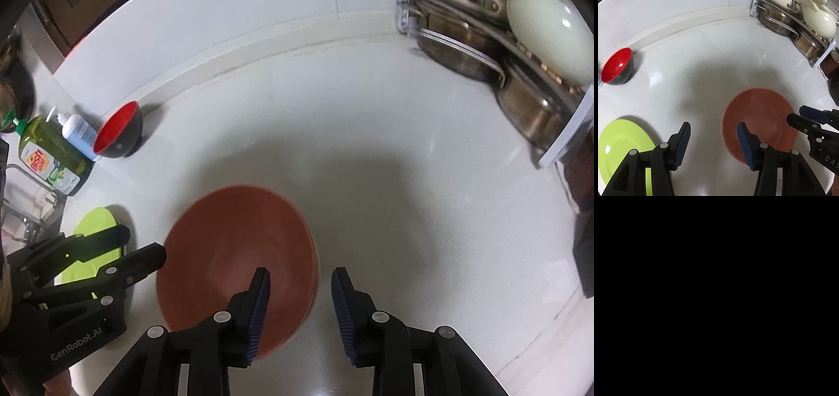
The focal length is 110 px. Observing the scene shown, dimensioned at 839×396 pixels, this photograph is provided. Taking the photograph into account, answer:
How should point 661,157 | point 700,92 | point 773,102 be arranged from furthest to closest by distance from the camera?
point 700,92, point 773,102, point 661,157

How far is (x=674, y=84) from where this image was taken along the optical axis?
0.232 metres

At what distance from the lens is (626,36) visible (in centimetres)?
21.3

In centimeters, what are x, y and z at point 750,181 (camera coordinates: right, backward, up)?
(6.1, -16.0, -15.8)

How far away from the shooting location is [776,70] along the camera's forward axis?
0.275 m

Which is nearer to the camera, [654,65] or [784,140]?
[784,140]

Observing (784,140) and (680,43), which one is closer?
(784,140)

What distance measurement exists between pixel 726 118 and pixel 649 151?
0.355ft

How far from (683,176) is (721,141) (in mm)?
97

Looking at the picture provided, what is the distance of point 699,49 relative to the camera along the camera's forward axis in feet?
0.932

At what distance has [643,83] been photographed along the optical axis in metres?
0.226

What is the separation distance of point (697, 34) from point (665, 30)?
10.8cm

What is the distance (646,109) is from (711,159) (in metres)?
0.168

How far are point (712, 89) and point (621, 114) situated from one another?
0.758 feet

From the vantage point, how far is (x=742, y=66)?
26.8cm

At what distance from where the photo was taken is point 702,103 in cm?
21.9

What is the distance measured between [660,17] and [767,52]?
35.5 cm

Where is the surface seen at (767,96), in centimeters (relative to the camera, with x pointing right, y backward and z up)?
(8.1, -17.2, 0.2)

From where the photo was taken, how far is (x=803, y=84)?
266mm

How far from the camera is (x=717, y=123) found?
205 mm

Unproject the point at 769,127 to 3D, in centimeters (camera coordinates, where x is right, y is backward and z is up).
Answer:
(8.9, -17.2, -5.2)

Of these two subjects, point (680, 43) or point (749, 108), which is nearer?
point (749, 108)

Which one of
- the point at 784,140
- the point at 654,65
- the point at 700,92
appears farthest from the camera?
the point at 654,65
